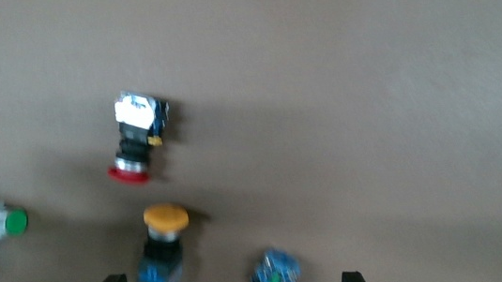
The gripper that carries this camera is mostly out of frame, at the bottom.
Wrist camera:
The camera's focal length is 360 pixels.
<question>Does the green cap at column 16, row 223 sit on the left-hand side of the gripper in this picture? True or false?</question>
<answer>True</answer>
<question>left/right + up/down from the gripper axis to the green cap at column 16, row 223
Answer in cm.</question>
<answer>left: 23.5, then down: 4.1</answer>
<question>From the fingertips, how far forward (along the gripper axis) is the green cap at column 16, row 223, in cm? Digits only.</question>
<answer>20.2</answer>
